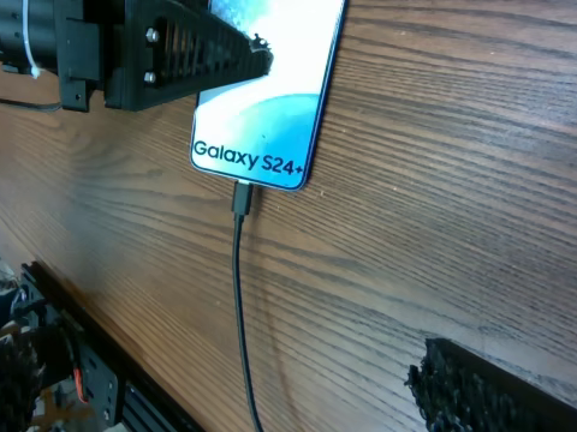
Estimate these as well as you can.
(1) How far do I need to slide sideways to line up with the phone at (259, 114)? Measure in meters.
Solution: 0.013 right
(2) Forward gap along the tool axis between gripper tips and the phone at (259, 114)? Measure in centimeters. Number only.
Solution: 16.9
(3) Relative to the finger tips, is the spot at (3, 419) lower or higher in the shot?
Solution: lower
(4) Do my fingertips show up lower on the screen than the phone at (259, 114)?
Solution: yes
